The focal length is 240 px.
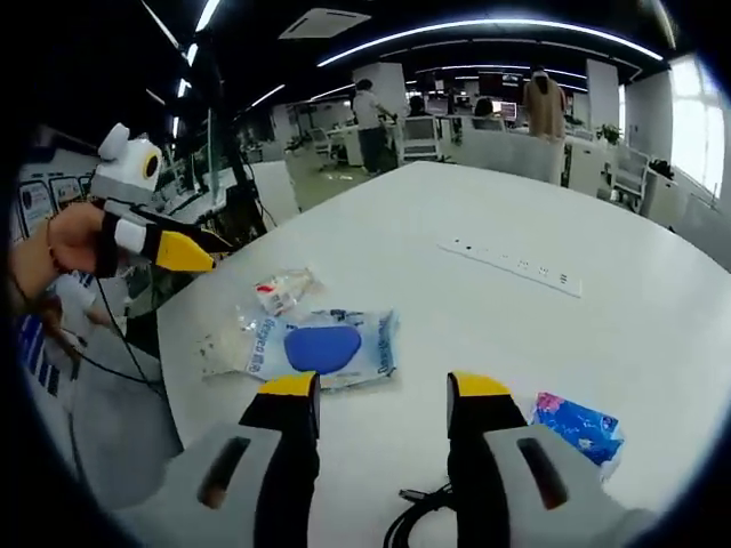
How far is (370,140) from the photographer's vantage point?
3.454 meters

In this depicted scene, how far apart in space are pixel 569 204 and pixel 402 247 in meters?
0.571

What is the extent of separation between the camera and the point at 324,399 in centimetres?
25.0

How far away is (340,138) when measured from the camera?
164.04 inches

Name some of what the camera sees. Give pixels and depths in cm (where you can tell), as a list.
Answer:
- power strip (511, 265): 38.8 cm
- small blue tissue pack (577, 425)

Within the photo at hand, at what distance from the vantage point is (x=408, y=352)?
0.290 meters

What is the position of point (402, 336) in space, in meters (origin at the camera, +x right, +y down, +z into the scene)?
(0.032, 0.094, 0.312)

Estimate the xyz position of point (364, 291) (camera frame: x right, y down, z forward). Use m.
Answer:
(-0.022, 0.042, 0.395)

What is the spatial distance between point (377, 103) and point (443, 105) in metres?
0.991

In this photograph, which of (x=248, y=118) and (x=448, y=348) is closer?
(x=448, y=348)

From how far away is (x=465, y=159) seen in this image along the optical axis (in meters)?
0.994

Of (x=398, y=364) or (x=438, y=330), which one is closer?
(x=398, y=364)

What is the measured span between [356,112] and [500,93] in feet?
7.048

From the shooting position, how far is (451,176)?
827 millimetres

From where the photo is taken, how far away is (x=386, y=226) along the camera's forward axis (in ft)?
1.858

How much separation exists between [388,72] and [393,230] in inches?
211.01

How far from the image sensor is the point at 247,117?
392.9 centimetres

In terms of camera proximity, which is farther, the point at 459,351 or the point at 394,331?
the point at 394,331
